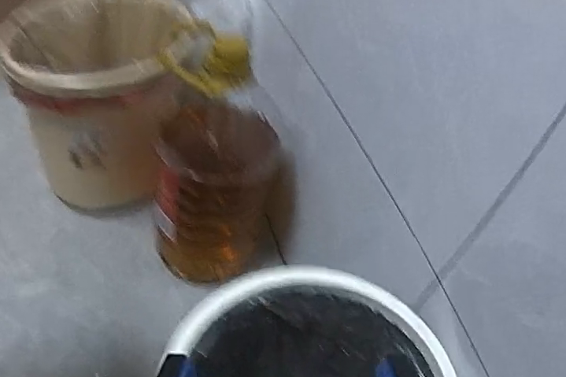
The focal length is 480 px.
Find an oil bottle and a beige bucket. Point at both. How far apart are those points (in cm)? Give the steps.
Oil bottle: pixel (216, 147), depth ≈ 56.0 cm
Beige bucket: pixel (77, 51), depth ≈ 66.7 cm
Difference across the image ≈ 30.8 cm
Depth difference = 66.7 - 56.0 = 10.7 cm
Distance = √(difference across the image² + depth difference²) = √(30.8² + 10.7²) = 32.6 cm
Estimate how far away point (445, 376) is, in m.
0.39
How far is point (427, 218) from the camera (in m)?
0.41
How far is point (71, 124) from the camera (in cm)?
55.9
